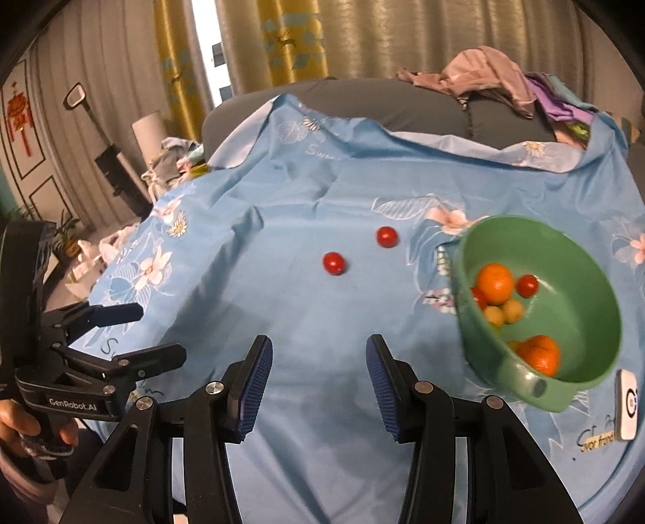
Q1. How much farther than pixel column 164, row 404 is pixel column 115, row 326 from the camera?
A1. Approx. 20.0 centimeters

Q2. What's the depth to pixel column 231, row 306?
A2. Approx. 28.0 centimeters

Q3. depth from camera for pixel column 140, row 292
A3. Approx. 31.5 centimeters

